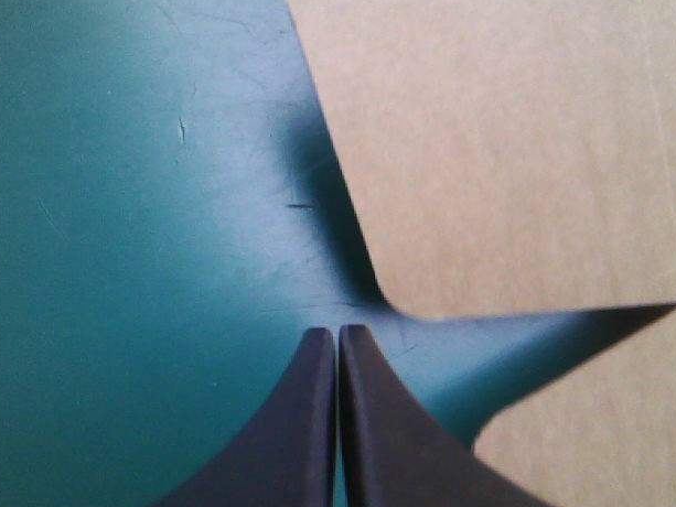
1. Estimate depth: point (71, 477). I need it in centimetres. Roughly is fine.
I'd say 18 centimetres.
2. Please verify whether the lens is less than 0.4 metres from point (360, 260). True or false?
True.
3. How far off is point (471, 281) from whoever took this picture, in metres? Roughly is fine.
Close to 0.19 metres.
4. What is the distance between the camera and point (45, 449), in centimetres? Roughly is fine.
18 centimetres or so.
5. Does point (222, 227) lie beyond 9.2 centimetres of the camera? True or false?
True.
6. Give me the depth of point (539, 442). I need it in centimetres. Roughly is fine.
About 20 centimetres.
